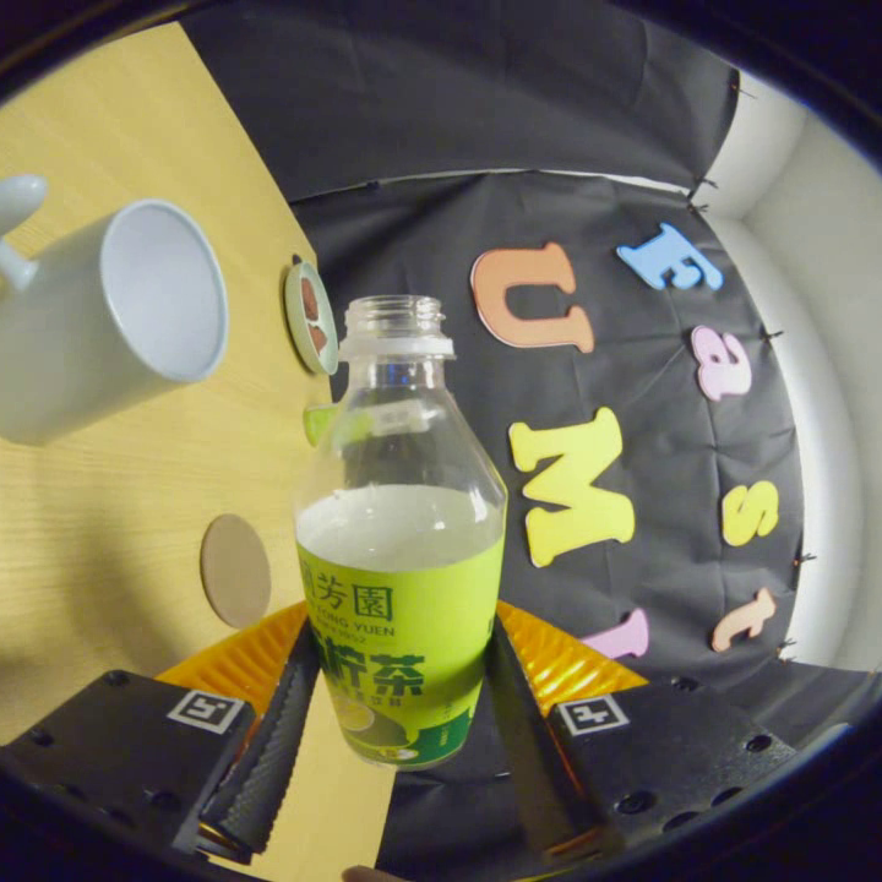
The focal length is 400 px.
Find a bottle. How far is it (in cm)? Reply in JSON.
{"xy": [399, 506], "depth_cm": 9.5}
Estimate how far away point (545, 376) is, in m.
0.793
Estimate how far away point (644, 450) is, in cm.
79.8
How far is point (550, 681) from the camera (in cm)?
8.3
